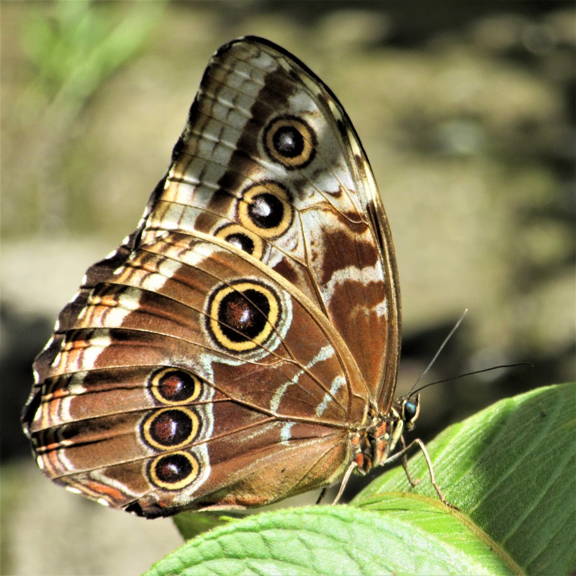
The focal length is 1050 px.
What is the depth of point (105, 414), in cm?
18.2
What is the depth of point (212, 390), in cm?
18.2
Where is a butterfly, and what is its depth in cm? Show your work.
Location: (233, 313)
Endpoints: (150, 516), (326, 88)
Span in the image = sqrt((326 - 150)^2 + (516 - 88)^2) = 463 px
Real span: about 8.0 cm
Distance = focal length * real span / span in the image = 1050 * 8.0 / 463 = 18.1 cm
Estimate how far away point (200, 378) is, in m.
0.18
